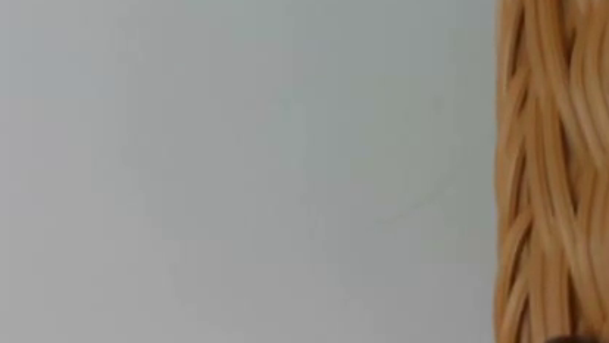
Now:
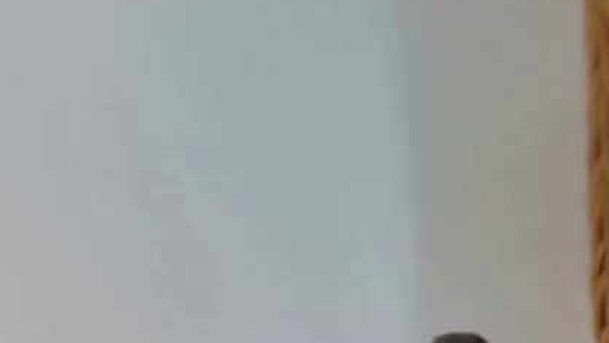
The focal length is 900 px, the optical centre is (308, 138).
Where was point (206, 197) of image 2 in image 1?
[298, 181]
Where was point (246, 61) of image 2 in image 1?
[376, 65]
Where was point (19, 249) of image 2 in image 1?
[101, 163]
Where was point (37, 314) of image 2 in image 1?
[94, 235]
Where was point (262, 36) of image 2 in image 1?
[398, 48]
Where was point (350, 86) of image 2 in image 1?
[466, 125]
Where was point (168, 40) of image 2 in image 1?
[311, 19]
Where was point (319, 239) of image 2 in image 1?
[395, 263]
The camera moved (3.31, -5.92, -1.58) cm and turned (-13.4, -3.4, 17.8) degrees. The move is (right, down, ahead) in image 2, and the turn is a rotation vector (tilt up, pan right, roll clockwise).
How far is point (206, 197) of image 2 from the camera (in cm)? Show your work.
Match in image 1: (298, 181)
Lens distortion: small
With the camera's turn undone = (298, 181) rotated by (13.4, 3.4, -17.8) degrees = (332, -36)
Disparity in y = -36 − 197 = -233 px
Pixels from centre = -36 − 138 = -174 px
Depth = (focal length × move down − pixels from centre × move ahead) / disparity = (900 × (-5.92) − (-174) × (-1.58)) / (-233) = (-5328 − 274.92) / (-233) = -5602.92 / (-233) = 24.0 cm
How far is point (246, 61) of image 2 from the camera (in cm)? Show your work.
Match in image 1: (376, 65)
Lens distortion: small
With the camera's turn undone = (376, 65) rotated by (13.4, 3.4, -17.8) degrees = (373, -180)
Disparity in y = -180 − 61 = -241 px
Pixels from centre = -180 − 138 = -318 px
Depth = (focal length × move down − pixels from centre × move ahead) / disparity = (900 × (-5.92) − (-318) × (-1.58)) / (-241) = (-5328 − 502.44) / (-241) = -5830.44 / (-241) = 24.2 cm
